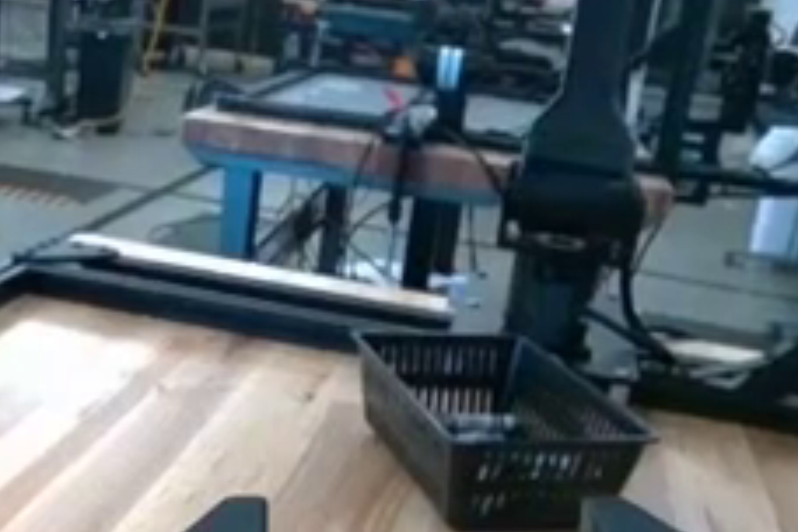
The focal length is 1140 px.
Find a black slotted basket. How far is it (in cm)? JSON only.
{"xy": [509, 484], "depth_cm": 54.3}
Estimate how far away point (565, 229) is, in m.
0.703
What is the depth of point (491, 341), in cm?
69.0
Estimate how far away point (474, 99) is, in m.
1.940
